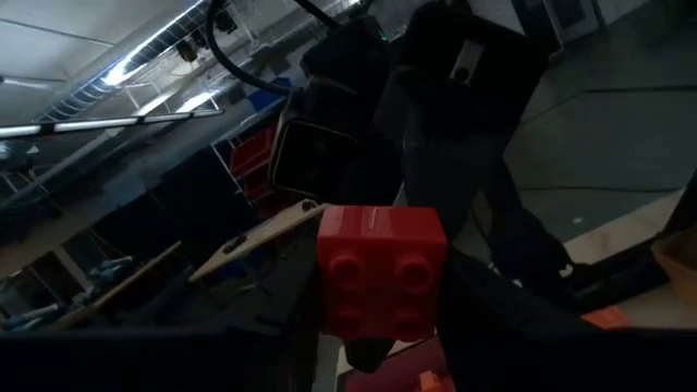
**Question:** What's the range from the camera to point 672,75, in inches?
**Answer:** 126.8 in

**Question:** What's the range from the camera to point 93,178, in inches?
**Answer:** 171.7 in

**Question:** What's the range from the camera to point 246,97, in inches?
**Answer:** 182.1 in

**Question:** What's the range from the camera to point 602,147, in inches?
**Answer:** 113.0 in

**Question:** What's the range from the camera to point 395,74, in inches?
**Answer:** 6.1 in

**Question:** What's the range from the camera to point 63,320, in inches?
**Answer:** 108.0 in

